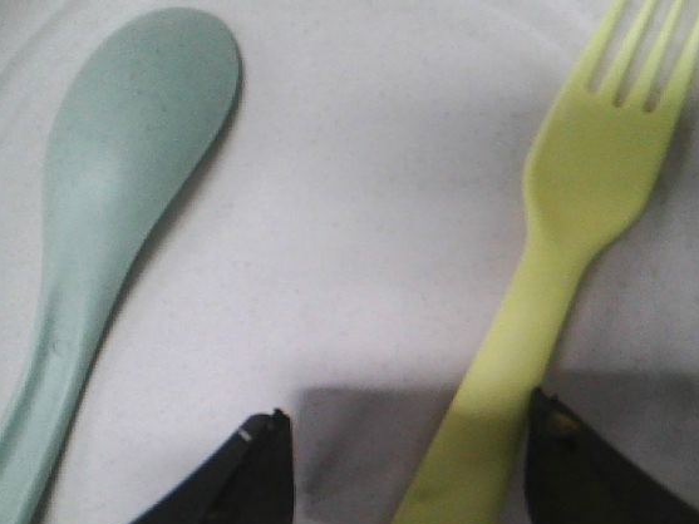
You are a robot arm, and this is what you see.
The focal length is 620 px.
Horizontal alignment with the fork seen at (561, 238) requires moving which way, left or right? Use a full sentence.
Measured against the claw, the fork seen at (561, 238) lies right.
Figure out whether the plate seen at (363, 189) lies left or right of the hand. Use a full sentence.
Horizontally, the plate seen at (363, 189) is offset from the gripper to the left.
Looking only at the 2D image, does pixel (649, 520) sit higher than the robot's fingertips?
No.
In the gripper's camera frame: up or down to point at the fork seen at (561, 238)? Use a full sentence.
To point right at the fork seen at (561, 238), the image-frame shift for the gripper is up.
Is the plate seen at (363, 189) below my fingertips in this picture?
No.
